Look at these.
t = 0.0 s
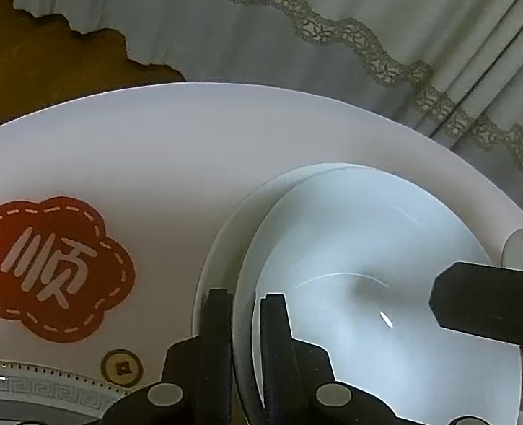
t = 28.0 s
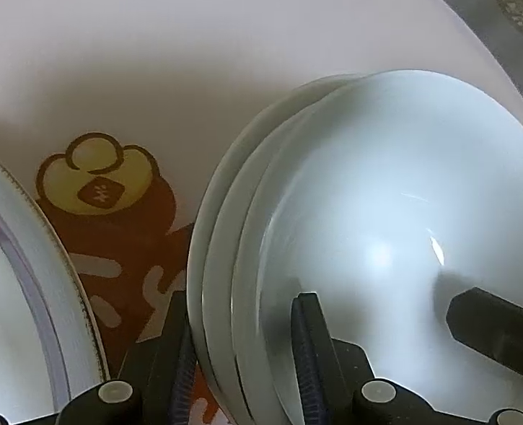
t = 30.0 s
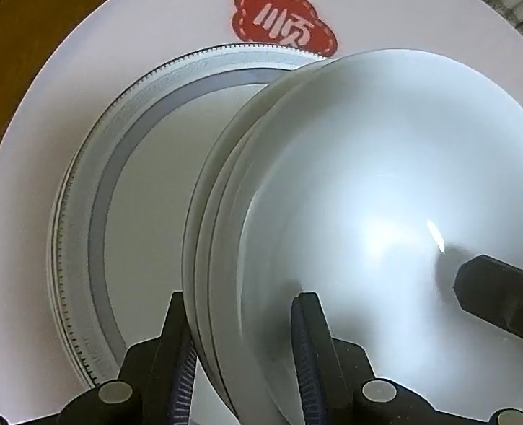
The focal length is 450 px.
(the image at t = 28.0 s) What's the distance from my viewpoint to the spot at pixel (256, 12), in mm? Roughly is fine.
The camera is 235 millimetres from the spot at pixel (256, 12).
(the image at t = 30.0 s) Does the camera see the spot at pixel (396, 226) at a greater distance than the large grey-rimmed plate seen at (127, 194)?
no
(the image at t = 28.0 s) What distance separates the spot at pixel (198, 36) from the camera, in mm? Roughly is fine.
About 228 millimetres from the camera.
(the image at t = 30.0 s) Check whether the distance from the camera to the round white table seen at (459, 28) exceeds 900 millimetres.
no
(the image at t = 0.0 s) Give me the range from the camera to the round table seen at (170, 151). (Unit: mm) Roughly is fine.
The depth is 263 millimetres.
